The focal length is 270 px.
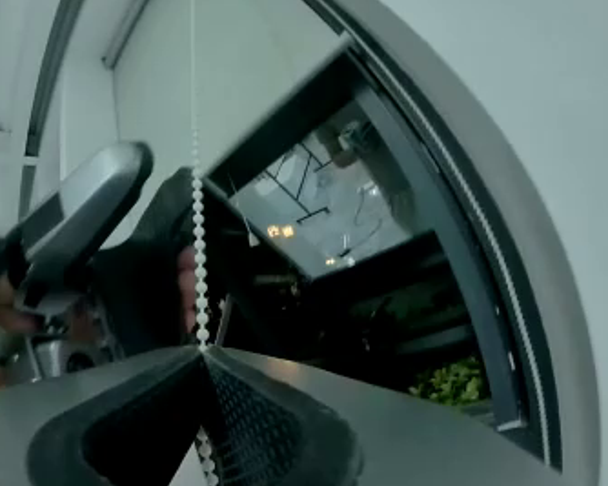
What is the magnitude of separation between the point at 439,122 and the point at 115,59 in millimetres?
1265

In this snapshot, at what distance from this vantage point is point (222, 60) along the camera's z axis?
0.546 meters

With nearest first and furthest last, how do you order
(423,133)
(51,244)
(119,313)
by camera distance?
(51,244) < (119,313) < (423,133)

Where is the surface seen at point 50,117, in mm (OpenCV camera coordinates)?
(-1327, -685, 968)

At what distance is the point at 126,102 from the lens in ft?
2.654

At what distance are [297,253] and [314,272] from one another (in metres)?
0.109

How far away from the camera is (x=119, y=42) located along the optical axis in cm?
79.6

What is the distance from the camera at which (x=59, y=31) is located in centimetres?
70.0

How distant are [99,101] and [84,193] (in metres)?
1.099

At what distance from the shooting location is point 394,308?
0.996 meters

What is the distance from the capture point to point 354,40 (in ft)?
1.268

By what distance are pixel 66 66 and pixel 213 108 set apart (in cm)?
82.6

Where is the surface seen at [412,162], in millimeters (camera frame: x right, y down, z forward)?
(160, -110, 403)

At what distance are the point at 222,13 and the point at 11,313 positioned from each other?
29.63 inches

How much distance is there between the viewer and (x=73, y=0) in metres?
0.627

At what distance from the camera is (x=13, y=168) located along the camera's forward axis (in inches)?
45.60

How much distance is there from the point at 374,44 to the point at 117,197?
43.0cm

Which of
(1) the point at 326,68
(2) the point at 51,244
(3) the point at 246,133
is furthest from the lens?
(3) the point at 246,133

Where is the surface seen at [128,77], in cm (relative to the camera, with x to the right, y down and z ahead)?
(-64.1, -65.3, 80.2)

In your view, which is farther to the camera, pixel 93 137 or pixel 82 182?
pixel 93 137

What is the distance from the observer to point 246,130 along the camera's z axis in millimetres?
525

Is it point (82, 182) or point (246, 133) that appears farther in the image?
point (246, 133)

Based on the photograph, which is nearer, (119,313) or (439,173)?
(119,313)
